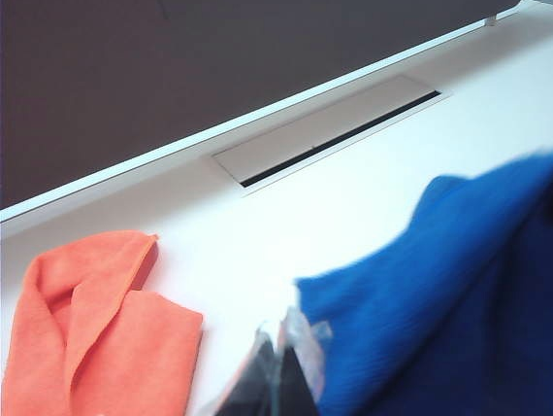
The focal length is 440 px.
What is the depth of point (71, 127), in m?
0.51
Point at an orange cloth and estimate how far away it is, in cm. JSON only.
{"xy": [102, 348], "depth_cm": 36.7}
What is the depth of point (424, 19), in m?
0.80
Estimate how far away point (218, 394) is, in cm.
35.0
